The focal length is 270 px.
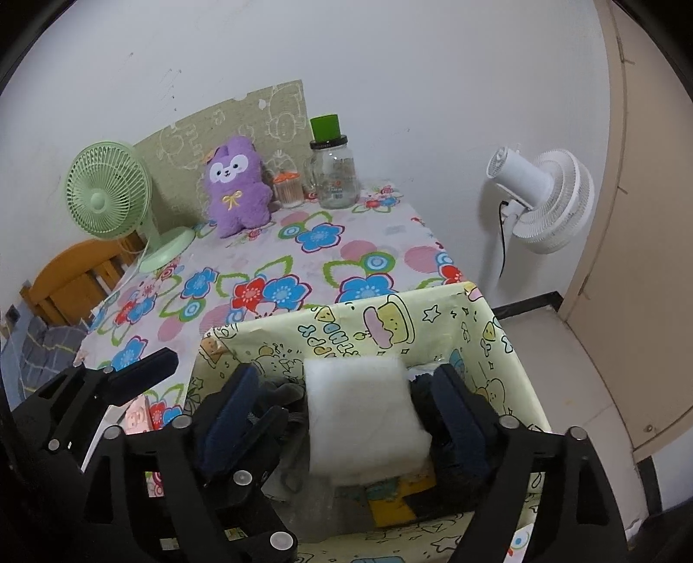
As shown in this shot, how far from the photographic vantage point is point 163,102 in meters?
0.390

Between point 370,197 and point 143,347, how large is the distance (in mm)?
503

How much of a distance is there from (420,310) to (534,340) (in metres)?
1.151

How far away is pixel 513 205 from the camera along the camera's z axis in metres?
0.524

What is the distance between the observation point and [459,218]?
0.707 meters

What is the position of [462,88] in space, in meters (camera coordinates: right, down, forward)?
(0.289, -0.510, 0.455)

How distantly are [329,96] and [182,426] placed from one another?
629mm

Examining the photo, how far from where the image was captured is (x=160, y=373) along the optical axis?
12.7cm

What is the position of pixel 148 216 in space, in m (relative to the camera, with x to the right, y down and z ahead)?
(-0.445, -0.182, 0.468)

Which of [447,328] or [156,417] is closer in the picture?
[447,328]

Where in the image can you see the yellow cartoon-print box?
(437,320)

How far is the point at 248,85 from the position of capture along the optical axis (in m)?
0.420

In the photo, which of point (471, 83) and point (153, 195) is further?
point (153, 195)

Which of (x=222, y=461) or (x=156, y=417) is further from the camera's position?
(x=156, y=417)

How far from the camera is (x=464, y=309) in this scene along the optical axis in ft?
0.567

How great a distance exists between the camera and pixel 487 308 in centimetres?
15.1

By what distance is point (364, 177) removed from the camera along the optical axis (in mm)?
608

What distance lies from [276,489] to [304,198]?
1.855 feet
